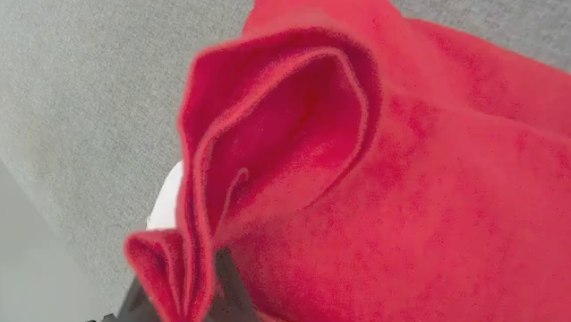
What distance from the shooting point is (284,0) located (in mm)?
195

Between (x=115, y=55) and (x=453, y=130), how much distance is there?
213 mm

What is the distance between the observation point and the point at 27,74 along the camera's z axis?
0.338 meters

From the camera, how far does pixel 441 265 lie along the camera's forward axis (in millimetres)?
150

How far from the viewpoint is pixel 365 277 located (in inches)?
5.95

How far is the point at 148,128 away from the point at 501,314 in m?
0.192

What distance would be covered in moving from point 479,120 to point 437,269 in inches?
1.88

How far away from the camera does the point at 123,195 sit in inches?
10.22

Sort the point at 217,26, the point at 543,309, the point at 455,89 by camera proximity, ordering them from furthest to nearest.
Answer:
the point at 217,26 → the point at 455,89 → the point at 543,309

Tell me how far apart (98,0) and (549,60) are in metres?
0.265

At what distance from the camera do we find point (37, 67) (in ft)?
1.087

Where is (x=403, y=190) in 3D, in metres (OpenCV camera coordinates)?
(0.036, 0.010, 0.154)

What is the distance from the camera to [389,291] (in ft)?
0.492

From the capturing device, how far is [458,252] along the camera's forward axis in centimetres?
15.0

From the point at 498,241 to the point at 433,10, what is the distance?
3.62 inches

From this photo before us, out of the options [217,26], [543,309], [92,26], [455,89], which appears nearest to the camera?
[543,309]

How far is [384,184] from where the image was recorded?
0.155 meters

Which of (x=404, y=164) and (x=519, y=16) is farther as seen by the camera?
(x=519, y=16)

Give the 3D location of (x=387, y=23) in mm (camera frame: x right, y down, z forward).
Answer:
(35, -49, 178)

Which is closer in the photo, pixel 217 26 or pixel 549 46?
pixel 549 46

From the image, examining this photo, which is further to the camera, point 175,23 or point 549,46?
point 175,23

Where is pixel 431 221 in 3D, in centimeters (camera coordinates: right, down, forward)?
(4.5, 1.9, 15.2)

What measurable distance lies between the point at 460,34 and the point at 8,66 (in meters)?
0.356
